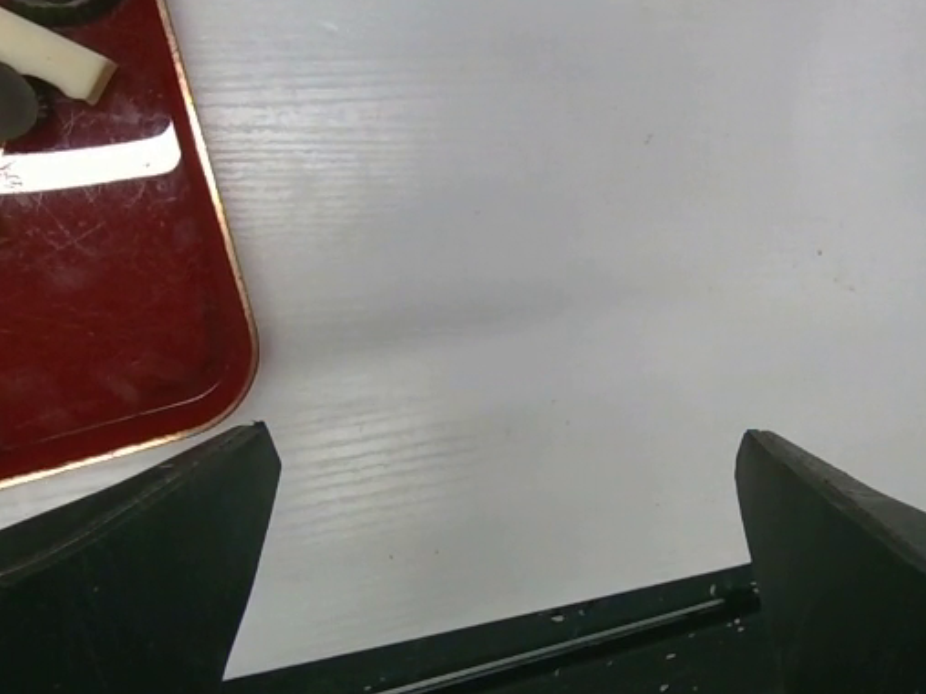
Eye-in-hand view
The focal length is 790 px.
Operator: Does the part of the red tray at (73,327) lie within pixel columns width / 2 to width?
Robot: No
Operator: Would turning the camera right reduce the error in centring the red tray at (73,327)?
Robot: No
